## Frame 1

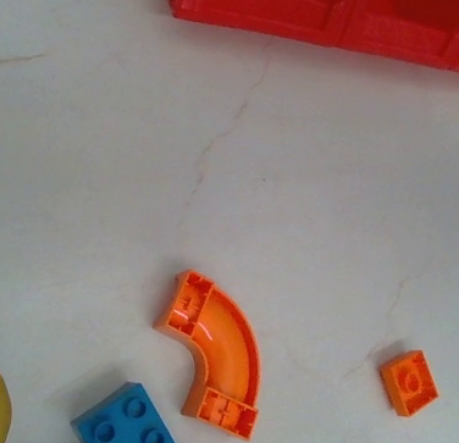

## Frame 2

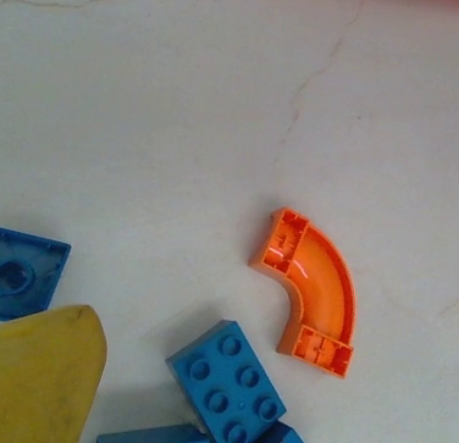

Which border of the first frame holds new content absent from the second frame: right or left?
right
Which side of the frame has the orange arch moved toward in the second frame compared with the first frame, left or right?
right
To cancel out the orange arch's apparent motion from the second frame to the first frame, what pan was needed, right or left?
left
